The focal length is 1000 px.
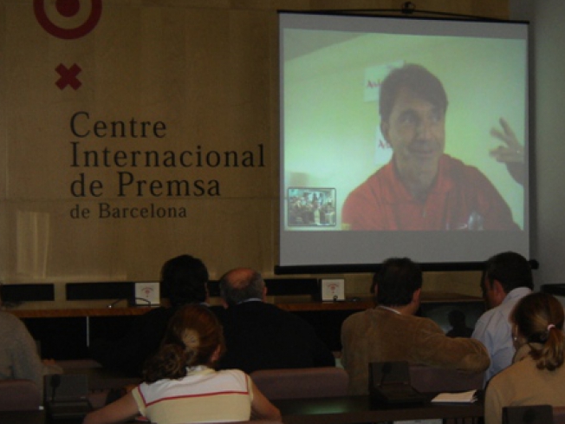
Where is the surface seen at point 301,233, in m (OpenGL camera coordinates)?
(0.15, -0.17, -7.78)

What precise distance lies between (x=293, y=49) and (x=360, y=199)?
4.18 ft

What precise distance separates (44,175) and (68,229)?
1.42 feet

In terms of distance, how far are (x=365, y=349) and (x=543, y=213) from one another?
4443 mm

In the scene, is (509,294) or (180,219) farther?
(180,219)

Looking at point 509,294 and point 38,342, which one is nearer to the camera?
point 509,294

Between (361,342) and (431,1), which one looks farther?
(431,1)

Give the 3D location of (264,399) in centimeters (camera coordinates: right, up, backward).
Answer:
(-6, -59, -314)

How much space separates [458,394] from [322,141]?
14.0 ft

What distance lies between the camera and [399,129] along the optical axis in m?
7.95

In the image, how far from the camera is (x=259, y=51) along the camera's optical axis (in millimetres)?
7938

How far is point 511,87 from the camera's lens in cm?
810

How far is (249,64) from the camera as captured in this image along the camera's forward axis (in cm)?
792

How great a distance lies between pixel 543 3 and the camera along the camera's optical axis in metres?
8.09

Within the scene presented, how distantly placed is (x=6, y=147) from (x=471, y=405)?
490cm

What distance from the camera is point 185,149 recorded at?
7.77m

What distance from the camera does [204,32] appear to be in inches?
308

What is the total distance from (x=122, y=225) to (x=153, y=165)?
51 centimetres

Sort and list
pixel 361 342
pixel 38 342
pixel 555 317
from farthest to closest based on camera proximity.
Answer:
pixel 38 342 > pixel 361 342 > pixel 555 317

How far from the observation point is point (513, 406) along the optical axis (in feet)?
9.62

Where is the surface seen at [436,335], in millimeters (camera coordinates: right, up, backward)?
(620, -496, -4009)

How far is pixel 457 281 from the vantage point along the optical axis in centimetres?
835

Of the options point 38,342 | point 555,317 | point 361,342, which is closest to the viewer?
point 555,317
